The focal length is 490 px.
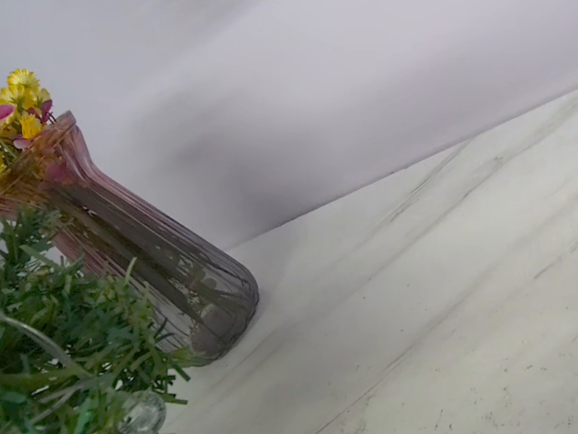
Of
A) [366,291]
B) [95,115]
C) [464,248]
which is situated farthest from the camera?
[95,115]

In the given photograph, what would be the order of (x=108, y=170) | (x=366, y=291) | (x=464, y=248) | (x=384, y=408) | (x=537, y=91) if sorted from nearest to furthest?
(x=384, y=408) → (x=464, y=248) → (x=366, y=291) → (x=537, y=91) → (x=108, y=170)

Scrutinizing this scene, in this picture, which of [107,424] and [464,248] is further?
[464,248]

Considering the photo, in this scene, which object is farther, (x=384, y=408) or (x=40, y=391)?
(x=384, y=408)

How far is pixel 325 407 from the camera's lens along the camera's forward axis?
1.114 ft

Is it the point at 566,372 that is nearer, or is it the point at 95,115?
the point at 566,372

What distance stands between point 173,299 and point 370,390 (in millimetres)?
206

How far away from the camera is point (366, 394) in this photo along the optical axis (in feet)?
1.050

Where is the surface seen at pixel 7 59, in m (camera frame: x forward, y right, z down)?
(0.611, -0.278, -0.150)

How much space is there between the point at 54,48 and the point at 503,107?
0.459 meters

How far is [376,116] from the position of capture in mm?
504

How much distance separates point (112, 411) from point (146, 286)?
11.81 inches

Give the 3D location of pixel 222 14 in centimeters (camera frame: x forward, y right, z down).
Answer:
(49.6, -5.4, -17.5)

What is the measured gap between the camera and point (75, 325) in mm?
211

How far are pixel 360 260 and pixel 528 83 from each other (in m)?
0.223

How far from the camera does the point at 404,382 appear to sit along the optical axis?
303 millimetres

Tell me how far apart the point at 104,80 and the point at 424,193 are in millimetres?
362

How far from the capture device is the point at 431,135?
0.494 meters

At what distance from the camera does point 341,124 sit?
523 millimetres

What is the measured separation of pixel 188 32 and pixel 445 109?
25.9cm

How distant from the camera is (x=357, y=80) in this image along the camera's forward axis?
487mm

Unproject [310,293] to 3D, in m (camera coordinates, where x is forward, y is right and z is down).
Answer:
(0.451, 0.023, 0.065)

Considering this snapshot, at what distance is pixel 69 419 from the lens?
160mm
